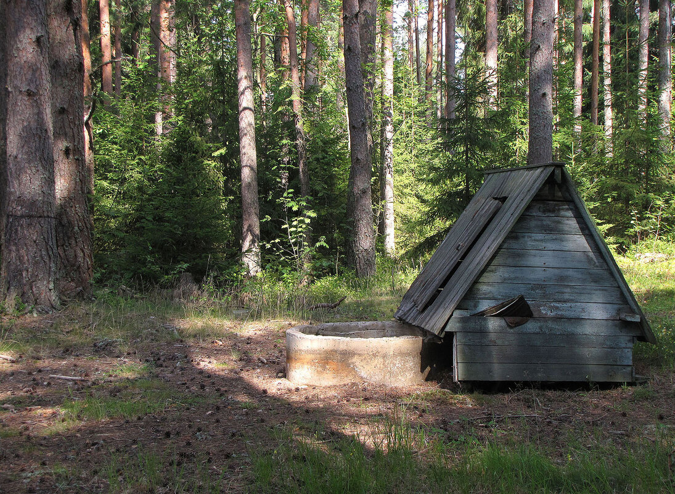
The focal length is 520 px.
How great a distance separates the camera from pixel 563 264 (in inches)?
225

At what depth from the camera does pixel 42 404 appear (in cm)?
527

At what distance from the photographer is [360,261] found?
1352 cm

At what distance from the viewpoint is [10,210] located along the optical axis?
857cm

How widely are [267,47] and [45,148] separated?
57.1 ft

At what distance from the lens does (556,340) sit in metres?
5.58

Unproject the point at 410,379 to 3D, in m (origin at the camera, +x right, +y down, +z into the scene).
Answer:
(0.84, 1.52, 6.00)

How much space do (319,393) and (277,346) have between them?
7.88ft

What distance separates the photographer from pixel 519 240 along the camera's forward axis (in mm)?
5723

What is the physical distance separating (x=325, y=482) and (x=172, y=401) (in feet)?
8.72

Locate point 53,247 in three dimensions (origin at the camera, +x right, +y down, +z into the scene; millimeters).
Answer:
(-4856, 11, 8906)

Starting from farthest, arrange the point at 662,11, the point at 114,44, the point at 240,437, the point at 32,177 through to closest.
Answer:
1. the point at 114,44
2. the point at 662,11
3. the point at 32,177
4. the point at 240,437

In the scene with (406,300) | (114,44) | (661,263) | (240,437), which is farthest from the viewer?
(114,44)

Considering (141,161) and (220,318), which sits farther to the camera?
(141,161)

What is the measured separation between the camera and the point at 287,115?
17.3 m

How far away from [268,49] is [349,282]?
14.7 metres

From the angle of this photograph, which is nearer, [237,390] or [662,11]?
[237,390]

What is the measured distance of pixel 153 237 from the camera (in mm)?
12648

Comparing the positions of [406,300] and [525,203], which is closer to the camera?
[525,203]

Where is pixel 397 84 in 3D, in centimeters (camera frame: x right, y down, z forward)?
(286, -778, 2492)

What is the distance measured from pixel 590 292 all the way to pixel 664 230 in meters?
11.9

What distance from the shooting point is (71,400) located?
210 inches

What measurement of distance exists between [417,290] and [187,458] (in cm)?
401
